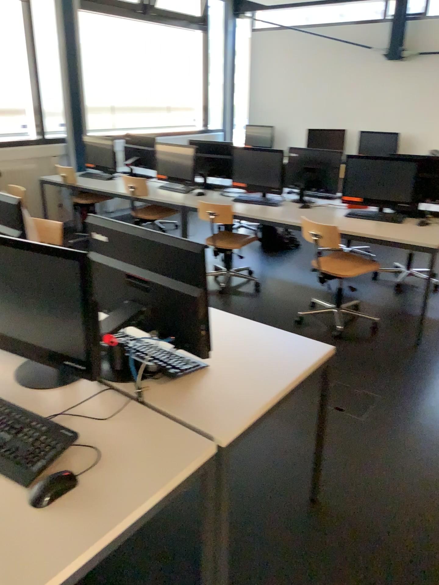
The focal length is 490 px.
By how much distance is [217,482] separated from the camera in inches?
55.4

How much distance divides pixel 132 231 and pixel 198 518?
1.19m

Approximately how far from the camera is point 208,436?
4.40ft

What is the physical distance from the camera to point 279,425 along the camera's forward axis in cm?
256

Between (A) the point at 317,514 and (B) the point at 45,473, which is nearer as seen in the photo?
(B) the point at 45,473

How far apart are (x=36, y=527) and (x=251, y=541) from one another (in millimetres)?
1073

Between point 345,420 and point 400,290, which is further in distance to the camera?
point 400,290

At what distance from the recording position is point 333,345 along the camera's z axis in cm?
345

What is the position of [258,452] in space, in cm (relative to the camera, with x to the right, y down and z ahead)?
(19, 80, 233)

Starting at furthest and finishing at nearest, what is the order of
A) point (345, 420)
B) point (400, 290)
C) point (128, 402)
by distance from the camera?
point (400, 290) → point (345, 420) → point (128, 402)

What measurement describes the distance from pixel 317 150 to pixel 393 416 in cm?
274

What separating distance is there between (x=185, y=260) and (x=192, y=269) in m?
0.04

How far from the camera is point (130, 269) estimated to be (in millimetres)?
1637

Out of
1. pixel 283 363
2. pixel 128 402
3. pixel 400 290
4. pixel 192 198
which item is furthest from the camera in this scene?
pixel 192 198

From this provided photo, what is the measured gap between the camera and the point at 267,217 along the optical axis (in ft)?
13.4

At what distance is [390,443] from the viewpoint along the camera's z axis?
243cm

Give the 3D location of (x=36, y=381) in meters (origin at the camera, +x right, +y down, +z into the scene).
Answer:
(-0.59, 0.31, 1.58)

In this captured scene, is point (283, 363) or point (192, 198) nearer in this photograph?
point (283, 363)

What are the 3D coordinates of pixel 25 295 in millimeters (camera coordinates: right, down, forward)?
(-605, 27, 1520)

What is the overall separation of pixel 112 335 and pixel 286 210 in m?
2.79

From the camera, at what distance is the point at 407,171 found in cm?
374

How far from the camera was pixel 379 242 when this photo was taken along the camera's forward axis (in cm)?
353

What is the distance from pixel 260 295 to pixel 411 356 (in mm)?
1399
